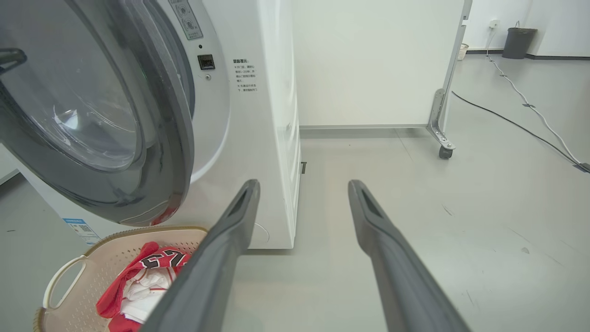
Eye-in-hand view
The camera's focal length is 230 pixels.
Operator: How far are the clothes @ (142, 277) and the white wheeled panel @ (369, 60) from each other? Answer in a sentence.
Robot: From the clothes @ (142, 277) to the white wheeled panel @ (369, 60) it is 938 mm.
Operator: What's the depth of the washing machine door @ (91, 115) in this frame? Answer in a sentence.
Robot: Relative to the camera, the washing machine door @ (91, 115) sits at a depth of 415 mm.
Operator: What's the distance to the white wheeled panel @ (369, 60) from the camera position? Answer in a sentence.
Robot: As far as I can tell, the white wheeled panel @ (369, 60) is 818 mm from the camera.
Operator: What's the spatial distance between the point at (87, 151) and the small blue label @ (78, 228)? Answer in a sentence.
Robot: The real-world distance between the point at (87, 151) and the small blue label @ (78, 228) is approximately 276 mm.
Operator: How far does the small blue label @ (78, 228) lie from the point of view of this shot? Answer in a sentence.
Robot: In camera coordinates, the small blue label @ (78, 228) has a depth of 559 mm.
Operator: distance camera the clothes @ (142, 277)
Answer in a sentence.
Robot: The distance from the camera to the clothes @ (142, 277) is 428 mm.
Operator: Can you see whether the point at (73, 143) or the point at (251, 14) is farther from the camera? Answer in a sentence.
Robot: Of the point at (73, 143) and the point at (251, 14), the one with the larger depth is the point at (73, 143).
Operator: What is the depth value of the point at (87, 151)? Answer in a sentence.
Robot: Relative to the camera, the point at (87, 151) sits at a depth of 417 mm.
